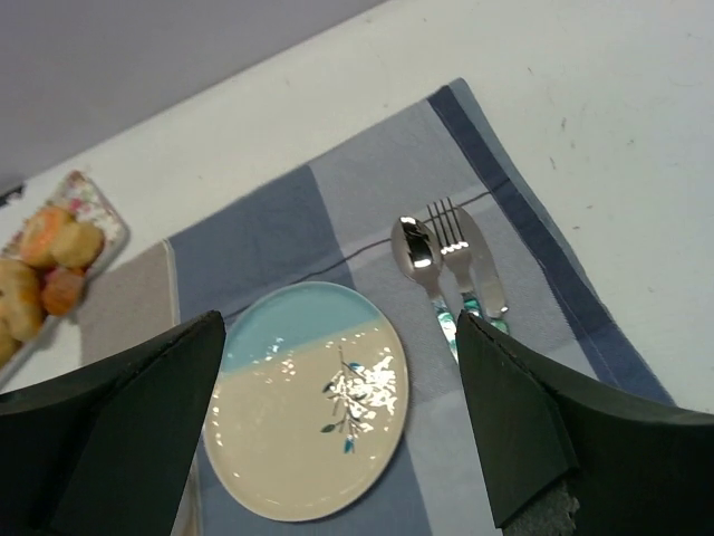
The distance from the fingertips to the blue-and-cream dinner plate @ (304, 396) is 267 mm.
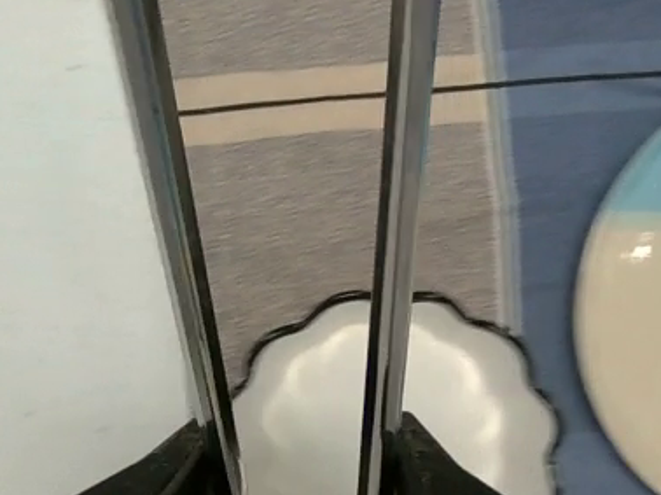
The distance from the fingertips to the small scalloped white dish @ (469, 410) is 173 mm.
